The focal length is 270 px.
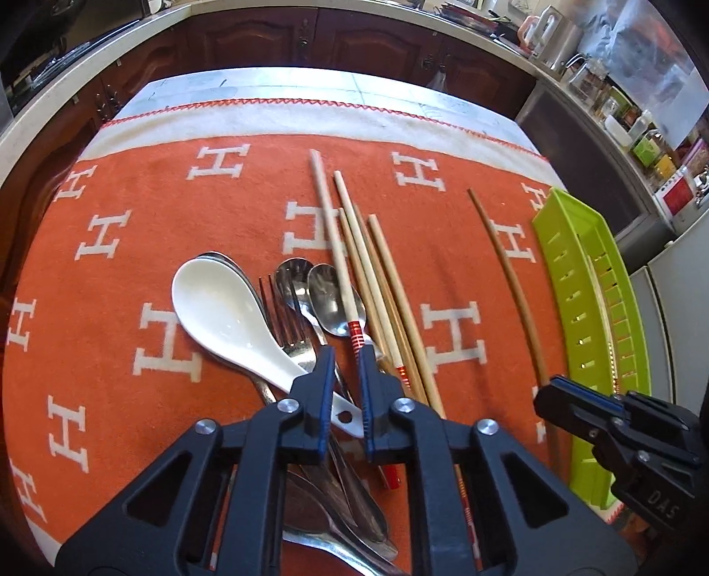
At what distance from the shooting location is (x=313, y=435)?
0.232ft

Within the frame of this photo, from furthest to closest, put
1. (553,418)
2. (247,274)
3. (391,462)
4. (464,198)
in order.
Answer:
1. (464,198)
2. (247,274)
3. (553,418)
4. (391,462)

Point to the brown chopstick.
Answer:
(510, 266)

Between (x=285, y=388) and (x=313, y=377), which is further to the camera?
(x=285, y=388)

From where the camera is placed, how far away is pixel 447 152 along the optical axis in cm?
25.5

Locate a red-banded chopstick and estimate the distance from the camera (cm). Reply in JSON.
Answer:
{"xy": [339, 261], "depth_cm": 16.1}

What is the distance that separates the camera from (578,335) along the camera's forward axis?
16.2cm

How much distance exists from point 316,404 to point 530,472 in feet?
0.222

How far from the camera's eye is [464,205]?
220 millimetres

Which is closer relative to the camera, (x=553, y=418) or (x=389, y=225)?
(x=553, y=418)

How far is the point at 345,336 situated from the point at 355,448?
0.062 metres

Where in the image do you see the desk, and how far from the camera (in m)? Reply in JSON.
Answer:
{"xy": [289, 84], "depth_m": 0.279}

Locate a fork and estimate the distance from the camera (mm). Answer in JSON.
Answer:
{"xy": [284, 319], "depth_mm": 143}

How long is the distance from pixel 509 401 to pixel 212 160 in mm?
289

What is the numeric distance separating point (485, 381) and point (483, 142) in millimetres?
294

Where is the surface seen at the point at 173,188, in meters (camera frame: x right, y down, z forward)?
(-0.135, -0.070, 0.173)

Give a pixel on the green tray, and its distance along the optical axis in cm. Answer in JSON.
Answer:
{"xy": [566, 248], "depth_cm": 18.4}

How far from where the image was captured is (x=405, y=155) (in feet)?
0.772

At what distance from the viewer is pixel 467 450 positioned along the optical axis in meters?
0.062

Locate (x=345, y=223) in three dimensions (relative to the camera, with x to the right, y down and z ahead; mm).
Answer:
(-1, -37, 182)

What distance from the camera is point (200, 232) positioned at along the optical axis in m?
0.161

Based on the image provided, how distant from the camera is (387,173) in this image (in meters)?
0.217
